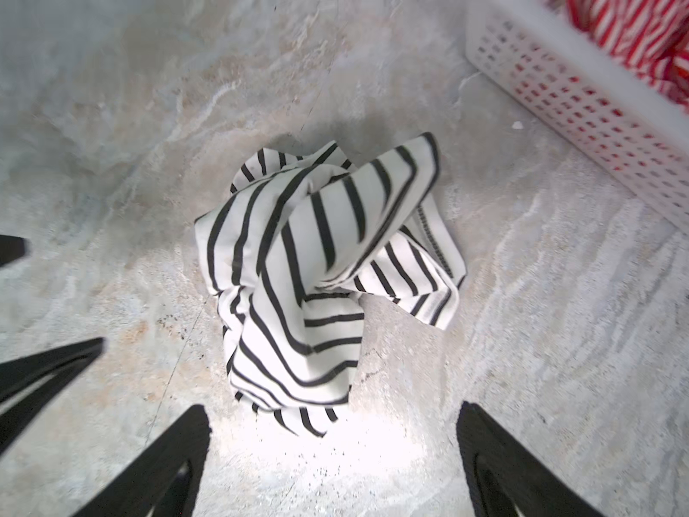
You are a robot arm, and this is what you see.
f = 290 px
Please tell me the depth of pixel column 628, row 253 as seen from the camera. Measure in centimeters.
About 25.5 centimetres.

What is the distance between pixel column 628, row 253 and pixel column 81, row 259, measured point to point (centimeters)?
About 50.5 centimetres.

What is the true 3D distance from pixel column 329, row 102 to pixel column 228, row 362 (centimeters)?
About 22.8 centimetres.

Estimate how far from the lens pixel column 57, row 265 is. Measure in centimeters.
About 28.4 centimetres.

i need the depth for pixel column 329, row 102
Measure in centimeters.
About 27.3 centimetres.

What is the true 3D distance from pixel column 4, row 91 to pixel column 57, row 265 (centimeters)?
About 18.9 centimetres.

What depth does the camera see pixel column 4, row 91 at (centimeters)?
About 29.3 centimetres.

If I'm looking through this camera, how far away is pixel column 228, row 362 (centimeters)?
About 19.3 centimetres.

